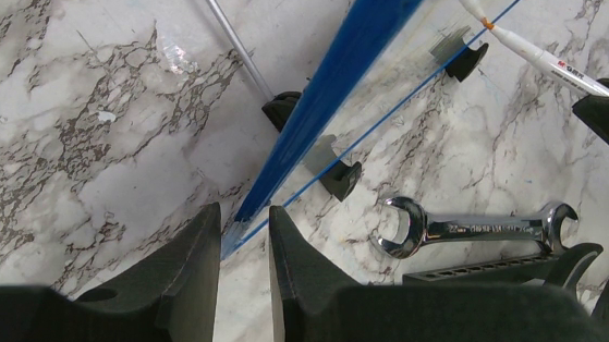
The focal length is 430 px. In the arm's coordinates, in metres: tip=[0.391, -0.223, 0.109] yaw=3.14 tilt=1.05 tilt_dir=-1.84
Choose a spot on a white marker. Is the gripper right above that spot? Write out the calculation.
White marker: pixel (579, 82)
Going straight down, the gripper lands at: (182, 213)
Error right in the picture ~ 0.190 m
Error up in the picture ~ 0.069 m
Picture right, in the arm's axes = (cos(yaw), sin(yaw)) = (cos(3.14), sin(3.14)) = (-1.000, 0.002)
Picture up, in the arm's axes = (-sin(yaw), cos(yaw)) = (-0.002, -1.000)
Move = error right * picture right + error up * picture up = 0.190 * (-1.000, 0.002) + 0.069 * (-0.002, -1.000) = (-0.190, -0.069) m
Goal = tip + move = (0.391, -0.223) + (-0.190, -0.069) = (0.201, -0.292) m
Length of the move = sqrt((-0.190)**2 + (-0.069)**2) = 0.202 m
Lined up (within 0.02 m)? 0.202 >= 0.02, so no
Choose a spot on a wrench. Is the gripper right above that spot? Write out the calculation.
Wrench: pixel (428, 229)
Going straight down, the gripper lands at: (182, 213)
Error right in the picture ~ 0.171 m
Error up in the picture ~ -0.012 m
Picture right, in the arm's axes = (cos(yaw), sin(yaw)) = (cos(3.14), sin(3.14)) = (-1.000, 0.002)
Picture up, in the arm's axes = (-sin(yaw), cos(yaw)) = (-0.002, -1.000)
Move = error right * picture right + error up * picture up = 0.171 * (-1.000, 0.002) + (-0.012) * (-0.002, -1.000) = (-0.171, 0.012) m
Goal = tip + move = (0.391, -0.223) + (-0.171, 0.012) = (0.220, -0.211) m
Length of the move = sqrt((-0.171)**2 + 0.012**2) = 0.171 m
Lined up (within 0.02 m)? 0.171 >= 0.02, so no
